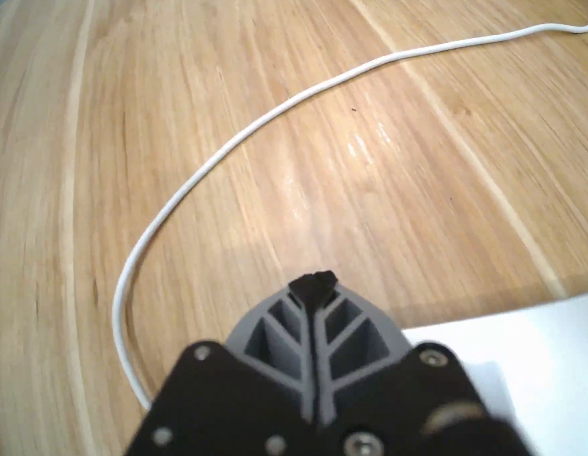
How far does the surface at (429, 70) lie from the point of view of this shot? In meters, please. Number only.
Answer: 0.154
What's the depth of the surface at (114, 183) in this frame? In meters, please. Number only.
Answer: 0.170
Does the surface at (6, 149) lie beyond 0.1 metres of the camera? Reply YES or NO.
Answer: YES.
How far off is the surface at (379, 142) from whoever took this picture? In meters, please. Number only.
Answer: 0.145
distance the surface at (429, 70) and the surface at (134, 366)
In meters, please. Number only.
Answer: 0.196
